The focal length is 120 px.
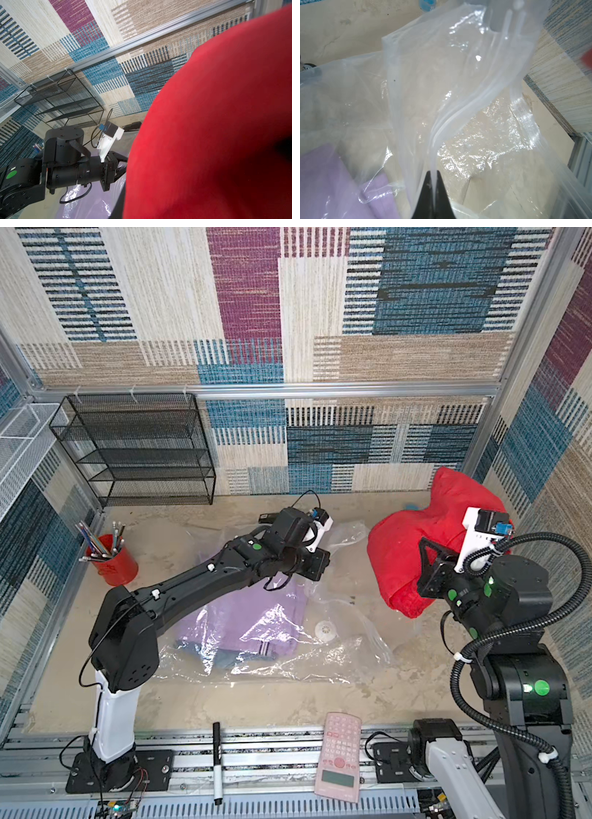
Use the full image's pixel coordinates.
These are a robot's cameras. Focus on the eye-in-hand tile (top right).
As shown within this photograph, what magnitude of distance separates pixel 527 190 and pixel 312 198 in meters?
0.41

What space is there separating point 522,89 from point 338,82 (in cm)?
49.4

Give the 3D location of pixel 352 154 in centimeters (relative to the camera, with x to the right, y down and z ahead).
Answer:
(-16.3, 7.4, 20.1)

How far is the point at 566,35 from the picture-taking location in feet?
1.18

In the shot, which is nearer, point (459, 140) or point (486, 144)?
point (459, 140)

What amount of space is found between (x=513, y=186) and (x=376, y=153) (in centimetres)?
31.5

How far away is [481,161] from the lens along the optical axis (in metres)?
0.29

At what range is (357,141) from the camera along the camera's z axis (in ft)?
0.68

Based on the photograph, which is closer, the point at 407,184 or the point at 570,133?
the point at 407,184

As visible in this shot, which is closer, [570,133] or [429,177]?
[429,177]

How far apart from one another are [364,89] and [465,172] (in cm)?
26.9

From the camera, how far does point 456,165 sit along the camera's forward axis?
269mm

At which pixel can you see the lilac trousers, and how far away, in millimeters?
(311,189), 131 millimeters

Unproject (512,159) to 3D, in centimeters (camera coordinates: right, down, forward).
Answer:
(16.2, 11.6, 32.7)

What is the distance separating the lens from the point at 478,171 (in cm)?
28.4

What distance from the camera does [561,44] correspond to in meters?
0.37

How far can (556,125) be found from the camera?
1.419ft

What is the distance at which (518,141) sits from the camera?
0.35 metres
